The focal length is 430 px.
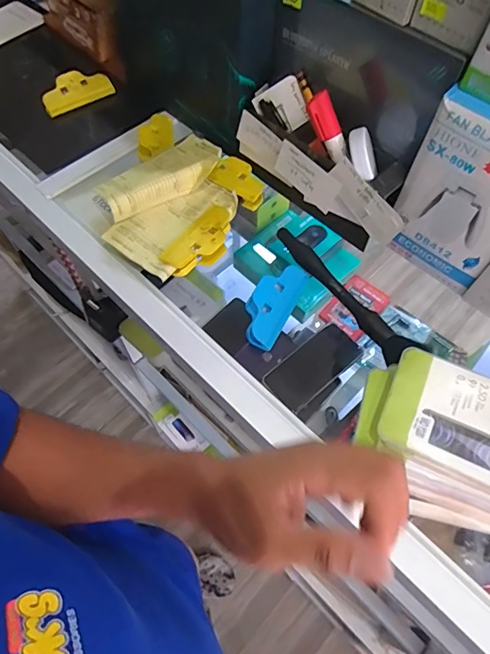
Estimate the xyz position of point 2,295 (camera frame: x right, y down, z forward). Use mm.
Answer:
(-952, -126, 1697)

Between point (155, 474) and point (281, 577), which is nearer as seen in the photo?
point (155, 474)

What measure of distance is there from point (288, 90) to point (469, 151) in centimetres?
20.9

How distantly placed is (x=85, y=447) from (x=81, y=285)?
405 mm

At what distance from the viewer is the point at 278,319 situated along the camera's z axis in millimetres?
447

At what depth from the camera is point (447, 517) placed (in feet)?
1.209

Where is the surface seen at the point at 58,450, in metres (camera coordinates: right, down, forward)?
(-0.147, 0.097, 0.340)

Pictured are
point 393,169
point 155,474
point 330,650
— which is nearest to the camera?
point 155,474

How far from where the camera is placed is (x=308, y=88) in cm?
46.7

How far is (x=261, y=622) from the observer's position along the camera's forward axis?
1170mm

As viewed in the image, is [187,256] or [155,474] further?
[187,256]

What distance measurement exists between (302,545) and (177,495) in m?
0.097

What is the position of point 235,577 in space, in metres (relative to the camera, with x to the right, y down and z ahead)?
(-0.027, 0.694, 1.197)

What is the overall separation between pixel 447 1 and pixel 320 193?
191 mm

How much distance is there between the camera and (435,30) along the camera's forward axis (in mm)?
354

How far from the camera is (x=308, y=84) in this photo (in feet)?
1.527

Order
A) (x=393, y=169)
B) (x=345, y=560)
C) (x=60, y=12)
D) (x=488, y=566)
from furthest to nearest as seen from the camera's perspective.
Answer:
1. (x=60, y=12)
2. (x=488, y=566)
3. (x=393, y=169)
4. (x=345, y=560)

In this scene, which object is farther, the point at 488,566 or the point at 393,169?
the point at 488,566

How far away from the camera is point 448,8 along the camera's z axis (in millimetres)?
336

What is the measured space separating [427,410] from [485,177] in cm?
20.3

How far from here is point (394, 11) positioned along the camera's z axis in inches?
14.22

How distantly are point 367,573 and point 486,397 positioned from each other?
20.3cm

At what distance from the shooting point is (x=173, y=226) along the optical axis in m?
0.496
